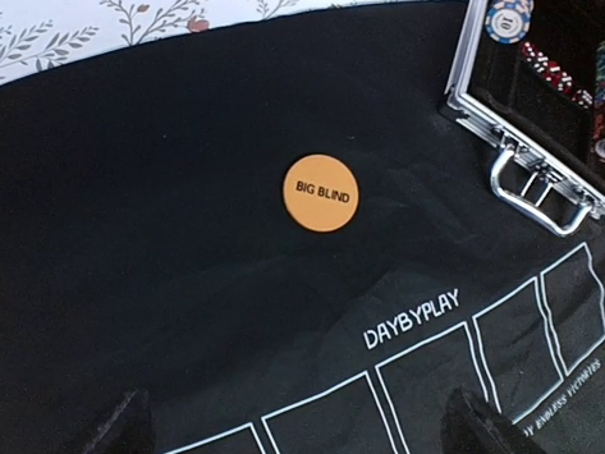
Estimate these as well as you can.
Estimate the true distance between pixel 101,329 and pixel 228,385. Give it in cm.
They're about 7.9 cm apart.

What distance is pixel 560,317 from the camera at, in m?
That's 0.308 m.

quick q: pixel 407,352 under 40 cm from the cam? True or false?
true

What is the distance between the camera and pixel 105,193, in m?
Estimated at 0.236 m.

